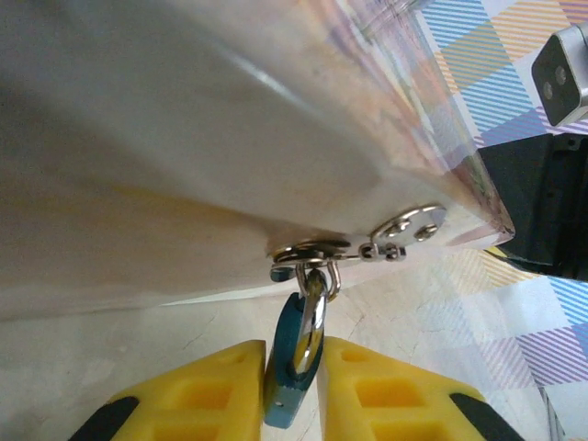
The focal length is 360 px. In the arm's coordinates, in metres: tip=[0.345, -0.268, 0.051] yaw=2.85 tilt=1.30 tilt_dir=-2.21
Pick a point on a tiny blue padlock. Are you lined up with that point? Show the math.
Tiny blue padlock: pixel (294, 363)
Going straight down, the gripper lands at: (208, 381)
Gap right in the image ≈ -0.011 m, after correcting for the viewing angle (in raw pixels, the point is right of the landing spot)
Gap up in the image ≈ -0.005 m, after correcting for the viewing angle (in raw pixels, the point is above the landing spot)
Image right, in the arm's axes = (cos(yaw), sin(yaw)) = (cos(2.85), sin(2.85)) = (-0.958, 0.287)
Image up, in the arm's axes = (-sin(yaw), cos(yaw)) = (-0.287, -0.958)
Move = gap right × image right + gap up × image up = -0.011 × (-0.958, 0.287) + (-0.005) × (-0.287, -0.958) = (0.012, 0.002) m
Target = tip + move = (0.345, -0.268) + (0.012, 0.002) = (0.357, -0.266) m
Length of the move = √(0.012² + 0.002²) = 0.012 m
Lined up (within 0.02 m)? 0.012 < 0.02, so yes
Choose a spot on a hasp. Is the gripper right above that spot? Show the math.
Hasp: pixel (322, 250)
Going straight down, the gripper lands at: (208, 381)
Gap right in the image ≈ -0.019 m, after correcting for the viewing angle (in raw pixels, the point is right of the landing spot)
Gap up in the image ≈ 0.013 m
Image right, in the arm's axes = (cos(yaw), sin(yaw)) = (cos(2.85), sin(2.85)) = (-0.958, 0.287)
Image up, in the arm's axes = (-sin(yaw), cos(yaw)) = (-0.287, -0.958)
Move = gap right × image right + gap up × image up = -0.019 × (-0.958, 0.287) + 0.013 × (-0.287, -0.958) = (0.014, -0.018) m
Target = tip + move = (0.345, -0.268) + (0.014, -0.018) = (0.359, -0.286) m
Length of the move = √(0.014² + (-0.018)²) = 0.023 m
Lined up (within 0.02 m)? 0.023 ≥ 0.02, so no
